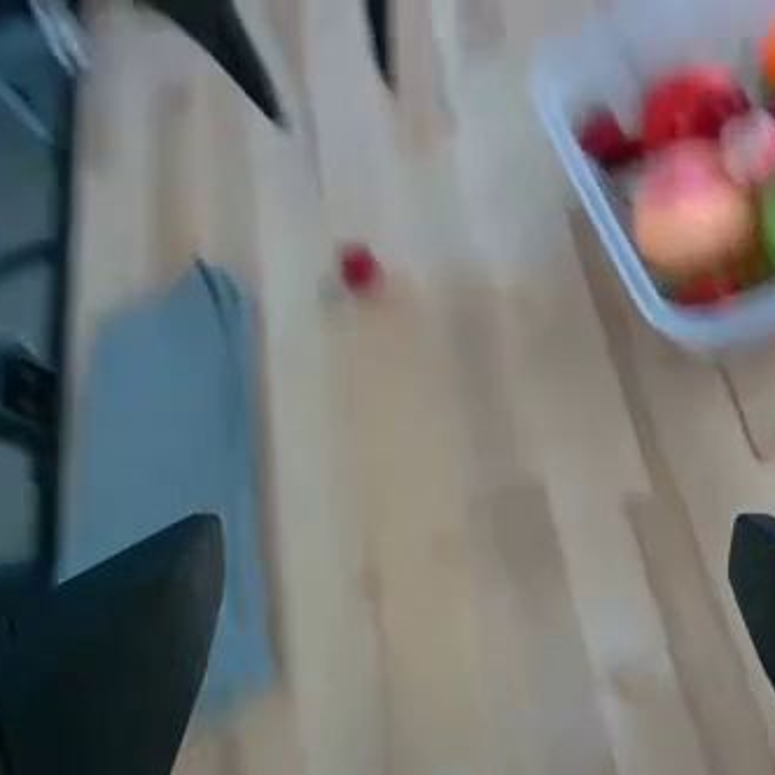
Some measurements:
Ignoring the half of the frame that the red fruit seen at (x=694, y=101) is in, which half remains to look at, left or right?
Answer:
Left.
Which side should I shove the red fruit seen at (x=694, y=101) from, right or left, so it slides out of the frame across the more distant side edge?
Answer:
Right.
